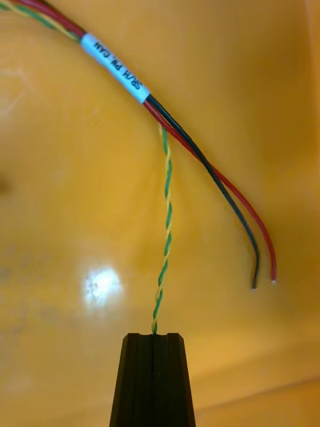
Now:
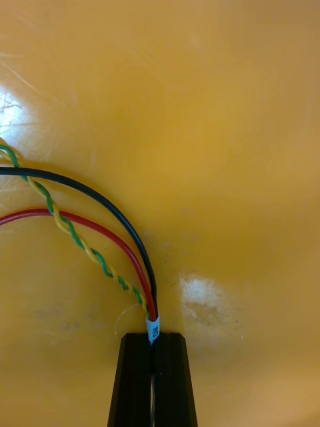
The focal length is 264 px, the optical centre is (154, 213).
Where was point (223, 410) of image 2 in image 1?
[56, 387]
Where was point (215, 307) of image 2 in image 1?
[58, 307]
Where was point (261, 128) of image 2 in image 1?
[99, 202]
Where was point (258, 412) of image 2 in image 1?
[82, 392]
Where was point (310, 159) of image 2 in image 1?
[129, 227]
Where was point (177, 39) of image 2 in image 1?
[53, 138]
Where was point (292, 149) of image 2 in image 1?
[118, 219]
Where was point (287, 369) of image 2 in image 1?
[106, 362]
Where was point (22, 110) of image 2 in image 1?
out of view
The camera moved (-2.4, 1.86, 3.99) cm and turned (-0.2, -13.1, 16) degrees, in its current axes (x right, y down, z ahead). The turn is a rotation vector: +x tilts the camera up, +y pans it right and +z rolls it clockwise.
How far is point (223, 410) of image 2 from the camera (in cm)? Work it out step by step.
In image 1: (56, 387)
Lens distortion: too large to triangulate
Depth ≈ 12.1 cm
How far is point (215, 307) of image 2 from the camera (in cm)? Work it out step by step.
In image 1: (58, 307)
Lens distortion: small
Corrected for the turn = (58, 307) rotated by (0.2, 13.1, -16) degrees = (149, 316)
Disparity in x = 149 − 215 = -66 px
Pixels from centre = 149 − 154 = -5 px
Depth = (focal length × move right − pixels from centre × move ahead) / disparity = (264 × (-2.4) − (-5) × 3.99) / (-66) = (-633.6 − (-19.95)) / (-66) = -613.65 / (-66) = 9.3 cm
